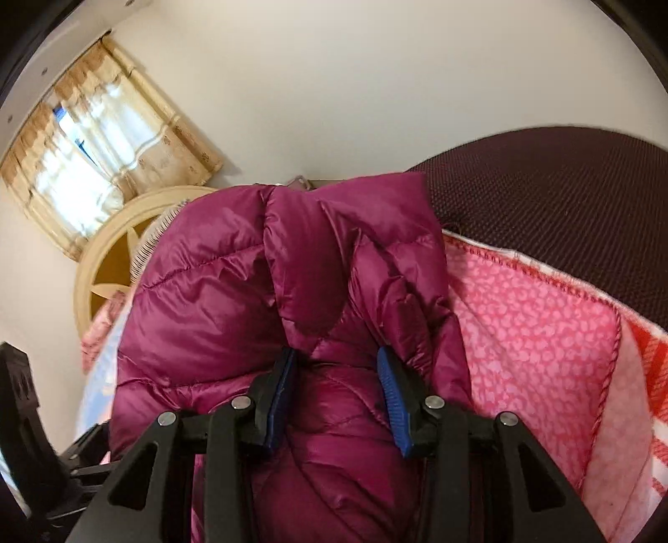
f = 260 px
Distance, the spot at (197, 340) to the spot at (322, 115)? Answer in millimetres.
1465 mm
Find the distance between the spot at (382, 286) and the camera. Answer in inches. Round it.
5 in
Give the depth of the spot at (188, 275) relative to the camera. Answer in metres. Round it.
0.13 m
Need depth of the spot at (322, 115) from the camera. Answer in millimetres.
1204 mm
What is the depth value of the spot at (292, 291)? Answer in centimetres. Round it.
12 cm
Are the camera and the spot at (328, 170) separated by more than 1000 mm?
yep
